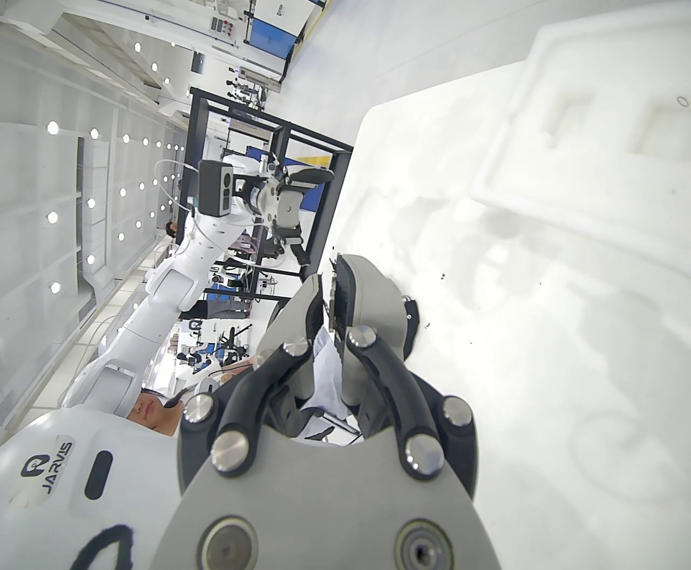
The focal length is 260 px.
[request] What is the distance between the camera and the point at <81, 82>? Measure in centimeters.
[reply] 331.2 centimetres.
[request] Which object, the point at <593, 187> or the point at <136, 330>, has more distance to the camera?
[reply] The point at <136, 330> is more distant.
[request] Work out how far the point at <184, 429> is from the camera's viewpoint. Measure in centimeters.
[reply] Somewhere near 6.8 centimetres.
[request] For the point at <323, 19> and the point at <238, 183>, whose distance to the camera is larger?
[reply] It would be the point at <323, 19>.
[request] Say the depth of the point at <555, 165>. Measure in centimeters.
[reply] Somewhere near 23.8 centimetres.
